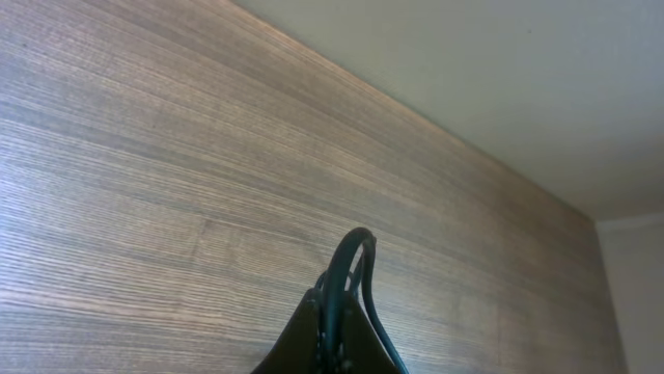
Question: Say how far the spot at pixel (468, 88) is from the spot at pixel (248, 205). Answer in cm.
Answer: approximately 38.6 cm

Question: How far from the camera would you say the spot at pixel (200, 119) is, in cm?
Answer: approximately 35.8 cm

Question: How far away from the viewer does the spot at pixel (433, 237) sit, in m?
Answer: approximately 0.508 m

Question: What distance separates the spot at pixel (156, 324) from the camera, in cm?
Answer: approximately 28.2 cm

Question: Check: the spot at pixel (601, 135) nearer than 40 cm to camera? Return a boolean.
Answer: false

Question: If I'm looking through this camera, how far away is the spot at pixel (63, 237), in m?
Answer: approximately 0.265 m

